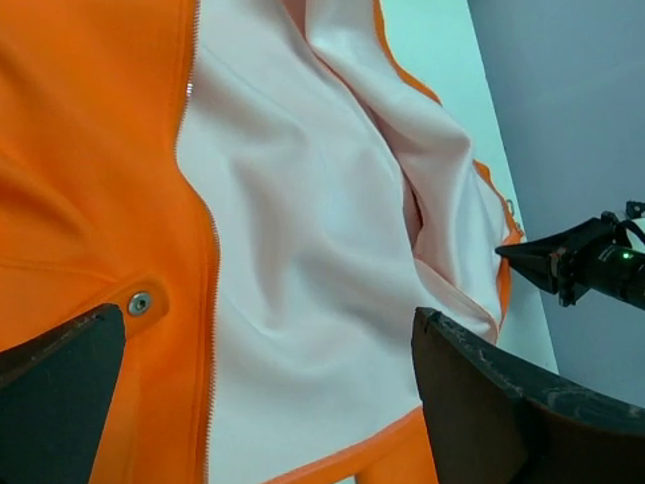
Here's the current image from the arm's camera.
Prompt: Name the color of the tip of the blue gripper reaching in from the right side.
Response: That gripper is black, not blue.

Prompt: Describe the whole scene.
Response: An orange zippered fabric item, which looks like a garment, lies open on a pale surface with its whitish lining showing. Dark gripper fingers come in from the bottom corners, and another black gripper with a small green light touches the fabric's edge at the right.

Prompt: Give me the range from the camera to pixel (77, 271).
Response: I'd estimate 0.268 m.

